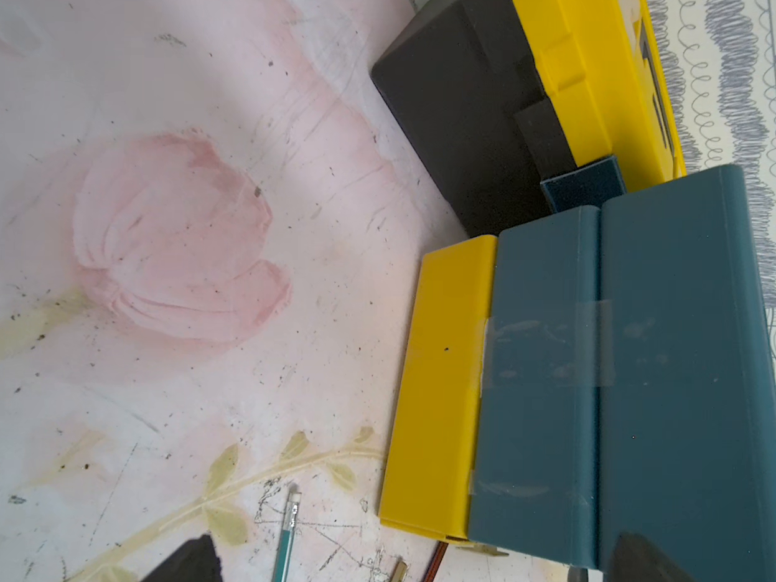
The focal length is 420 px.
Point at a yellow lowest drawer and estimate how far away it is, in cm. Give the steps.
Location: (433, 439)
Endpoints: (422, 535), (451, 245)
Size in pixels = √((451 - 422)² + (535 - 245)²) = 291 px
Real size ≈ 20.1 cm
Distance from the camera = focal length × real size / size in pixels = 420 × 20.1 / 291 = 29.0 cm
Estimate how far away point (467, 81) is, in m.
0.313
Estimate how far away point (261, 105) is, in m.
0.269
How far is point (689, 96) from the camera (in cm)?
42.0
